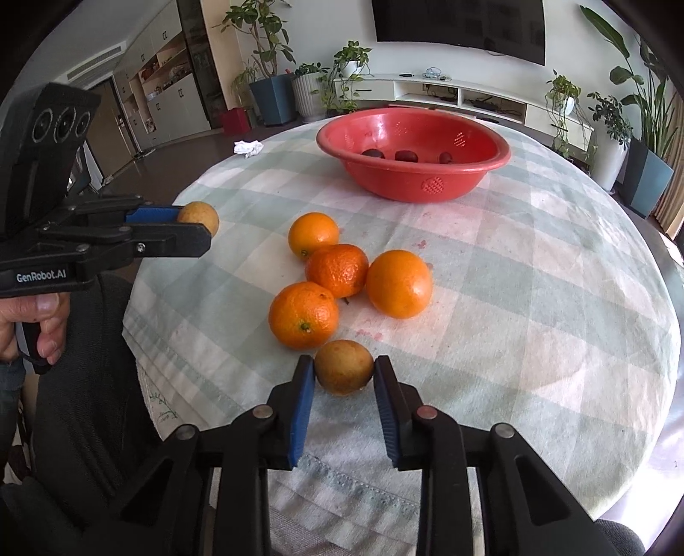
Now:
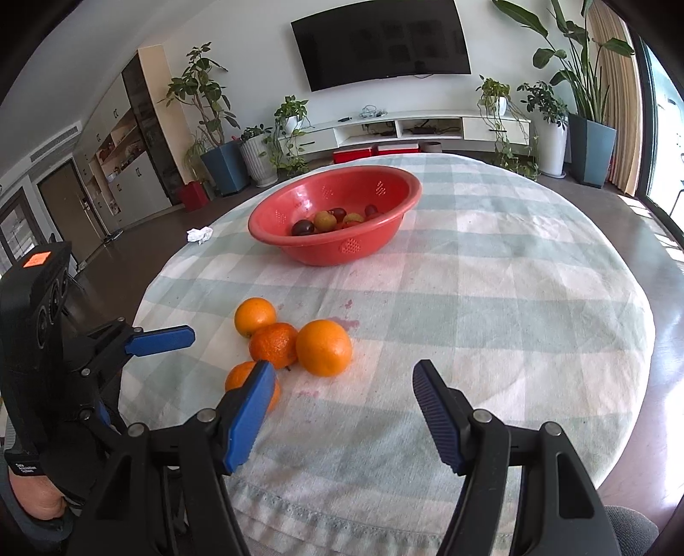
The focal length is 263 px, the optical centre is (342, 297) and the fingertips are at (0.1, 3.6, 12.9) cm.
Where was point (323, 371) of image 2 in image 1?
[396, 309]
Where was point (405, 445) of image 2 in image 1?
[475, 415]
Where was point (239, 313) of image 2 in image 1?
[297, 226]
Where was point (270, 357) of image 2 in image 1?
[335, 282]
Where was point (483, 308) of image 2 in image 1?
[555, 287]
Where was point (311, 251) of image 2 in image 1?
[386, 179]
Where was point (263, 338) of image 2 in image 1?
[331, 258]
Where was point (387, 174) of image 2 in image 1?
[471, 127]
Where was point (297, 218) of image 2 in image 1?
[367, 146]
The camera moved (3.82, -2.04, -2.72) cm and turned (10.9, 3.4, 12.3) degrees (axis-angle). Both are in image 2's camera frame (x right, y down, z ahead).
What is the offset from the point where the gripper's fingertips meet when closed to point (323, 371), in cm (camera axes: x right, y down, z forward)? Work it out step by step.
Same point in image 1: (396, 309)
Lens distortion: small
Corrected for the turn = (396, 309) rotated by (-10.9, -3.4, -12.3) degrees = (388, 349)
Disparity in x = 388 - 323 = 65 px
Pixels from centre = 388 - 342 = 46 px
Depth = (focal length * move right - pixels from centre * move ahead) / disparity = (263 * 3.82 - 46 * (-2.72)) / 65 = (1004.66 - (-125.12)) / 65 = 1129.78 / 65 = 17.4 cm
Right of the camera ≈ -1.3 cm
Down from the camera ≈ 5.1 cm
From the fingertips = (right, down, depth) - fingertips = (-1.3, 5.1, 17.4) - (0.1, 3.6, 12.9) = (-1.4, 1.5, 4.5) cm
Between the fingers? no
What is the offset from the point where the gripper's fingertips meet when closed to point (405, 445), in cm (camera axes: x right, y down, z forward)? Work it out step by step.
Same point in image 1: (475, 415)
Lens distortion: too large to triangulate
Estimated depth ≈ 13.1 cm
Right of the camera ≈ 3.6 cm
Down from the camera ≈ 8.6 cm
From the fingertips = (right, down, depth) - fingertips = (3.6, 8.6, 13.1) - (0.1, 3.6, 12.9) = (3.5, 5.0, 0.2) cm
Between the fingers? no
